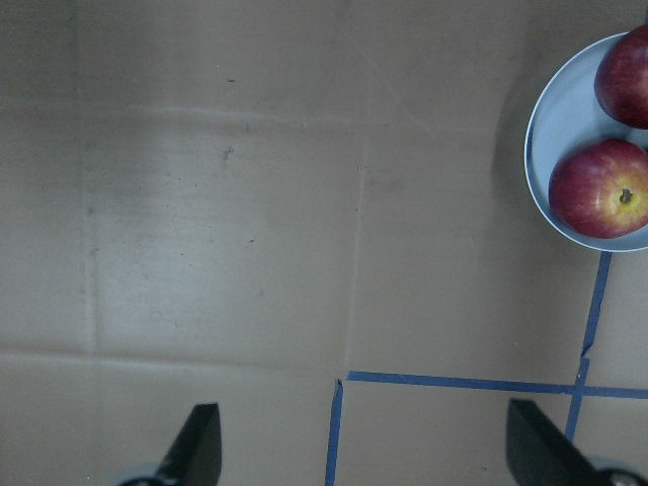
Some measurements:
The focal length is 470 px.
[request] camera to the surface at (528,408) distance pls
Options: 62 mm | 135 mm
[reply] 135 mm
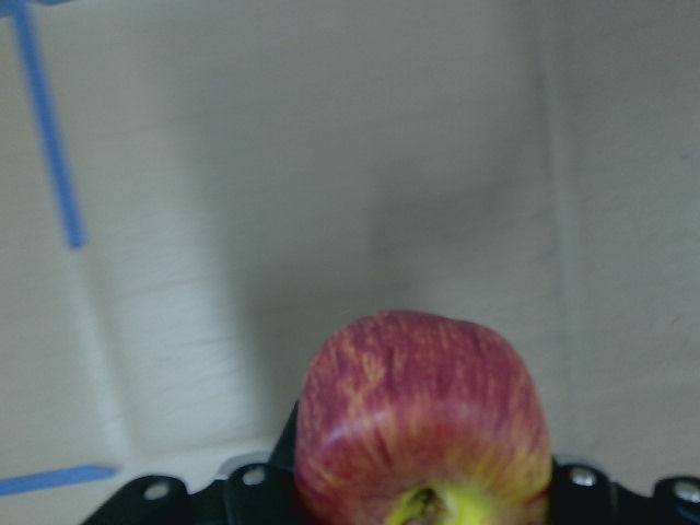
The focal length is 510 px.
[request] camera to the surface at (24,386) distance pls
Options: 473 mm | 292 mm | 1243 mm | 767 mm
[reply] 292 mm
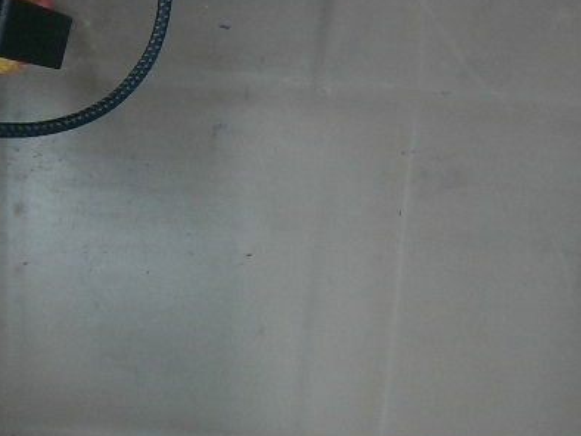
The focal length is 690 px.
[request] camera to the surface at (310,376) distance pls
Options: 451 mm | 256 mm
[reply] 451 mm
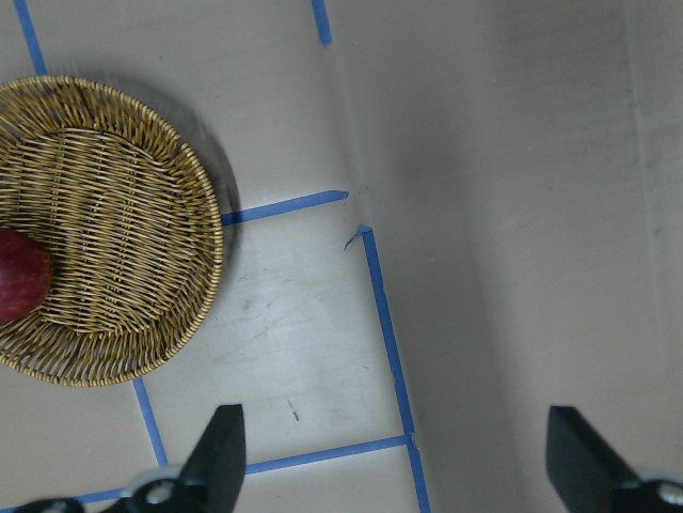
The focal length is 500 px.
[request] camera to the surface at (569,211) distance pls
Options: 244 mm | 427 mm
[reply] 427 mm
